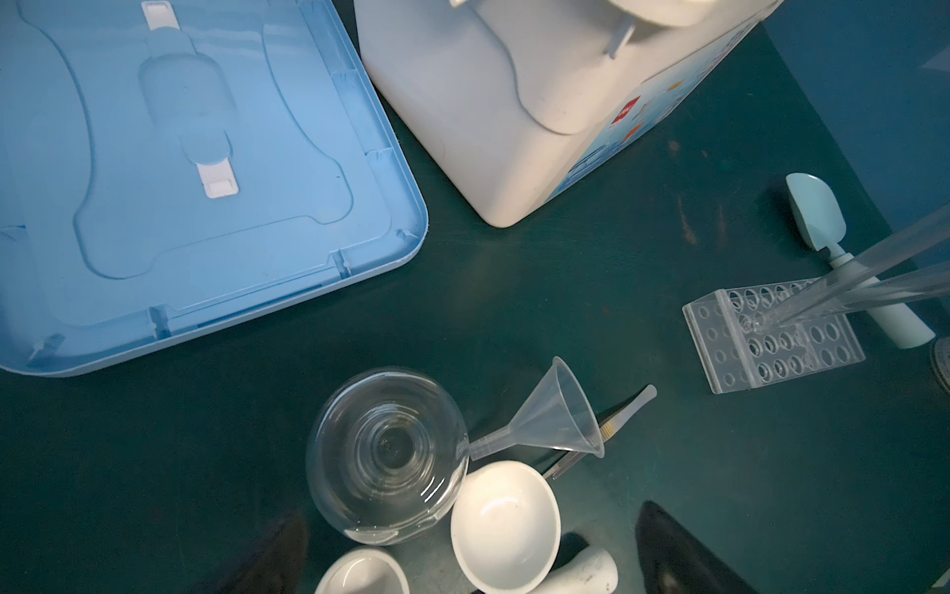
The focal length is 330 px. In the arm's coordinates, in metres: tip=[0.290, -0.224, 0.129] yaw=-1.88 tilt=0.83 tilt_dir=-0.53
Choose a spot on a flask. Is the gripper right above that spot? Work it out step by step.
Flask: at (385, 452)
Going straight down, the gripper lands at: (432, 487)
Gap right in the picture ≈ -0.023 m
Gap up in the picture ≈ 0.015 m
Picture right, in the arm's axes = (cos(yaw), sin(yaw)) = (cos(-1.88), sin(-1.88)) = (-0.304, -0.953)
Picture up, in the arm's axes = (-sin(yaw), cos(yaw)) = (0.953, -0.304)
Move = gap right × picture right + gap up × picture up = -0.023 × (-0.304, -0.953) + 0.015 × (0.953, -0.304) = (0.021, 0.017) m
New position = tip + move = (0.290, -0.224) + (0.021, 0.017) = (0.311, -0.207) m
Distance to move = √(0.021² + 0.017²) = 0.027 m
Lined up (within 0.02 m)? 0.027 ≥ 0.02, so no
